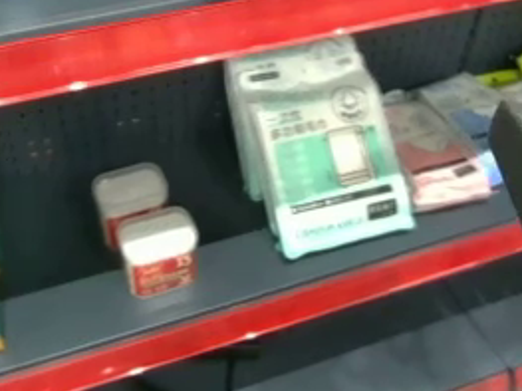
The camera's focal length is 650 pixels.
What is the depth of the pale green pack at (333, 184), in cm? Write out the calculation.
Real size ≈ 20.9 cm
Edges: (306, 82), (349, 243)
Size in the image = sqrt((349 - 306)^2 + (243 - 82)^2) = 167 px
Depth = focal length * real size / size in the image = 650 * 20.9 / 167 = 81.3 cm
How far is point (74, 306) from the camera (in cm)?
80.6
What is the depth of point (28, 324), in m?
0.793
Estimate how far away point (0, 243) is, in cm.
85.8
